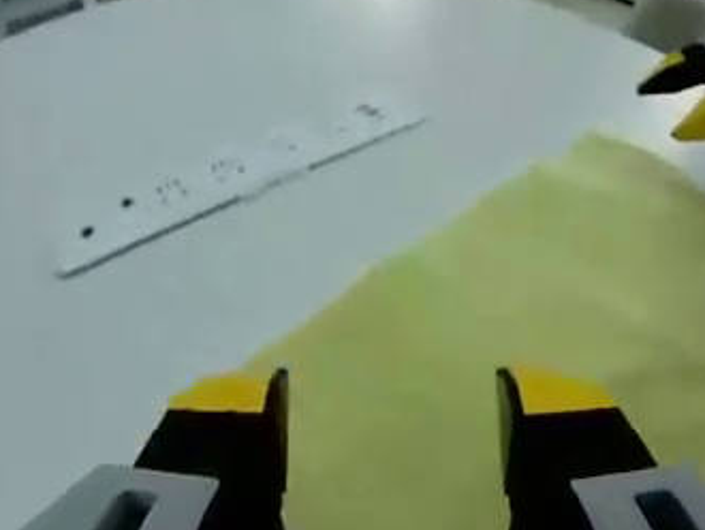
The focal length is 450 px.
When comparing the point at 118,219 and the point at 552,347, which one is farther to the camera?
the point at 118,219

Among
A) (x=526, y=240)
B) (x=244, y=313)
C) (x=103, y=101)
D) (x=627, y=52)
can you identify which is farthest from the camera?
(x=627, y=52)

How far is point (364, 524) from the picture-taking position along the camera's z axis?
15.3cm

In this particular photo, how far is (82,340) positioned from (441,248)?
0.203m

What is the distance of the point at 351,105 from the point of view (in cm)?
36.0

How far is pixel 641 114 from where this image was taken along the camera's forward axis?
0.367m

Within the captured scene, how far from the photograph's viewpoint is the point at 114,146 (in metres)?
0.320

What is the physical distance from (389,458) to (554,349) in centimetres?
9.4

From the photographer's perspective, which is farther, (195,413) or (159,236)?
(159,236)

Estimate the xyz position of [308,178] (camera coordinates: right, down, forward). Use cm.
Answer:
(-2.9, -5.7, 29.7)

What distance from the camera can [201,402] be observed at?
95mm

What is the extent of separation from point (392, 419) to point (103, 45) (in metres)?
0.558

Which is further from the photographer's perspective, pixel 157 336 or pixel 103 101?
pixel 103 101

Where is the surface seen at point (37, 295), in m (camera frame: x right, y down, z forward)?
(-0.187, 0.028, 0.223)

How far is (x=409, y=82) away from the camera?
39.2 centimetres

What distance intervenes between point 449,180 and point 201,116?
20.9cm

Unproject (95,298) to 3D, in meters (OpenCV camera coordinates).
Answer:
(-0.144, 0.024, 0.225)

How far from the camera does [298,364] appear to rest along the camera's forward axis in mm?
205

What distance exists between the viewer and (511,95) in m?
0.380

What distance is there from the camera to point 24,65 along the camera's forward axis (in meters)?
0.448

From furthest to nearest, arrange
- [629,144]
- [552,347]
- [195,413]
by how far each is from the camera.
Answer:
[629,144] > [552,347] > [195,413]

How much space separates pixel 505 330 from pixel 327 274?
0.096 meters

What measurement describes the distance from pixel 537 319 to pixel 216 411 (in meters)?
0.173
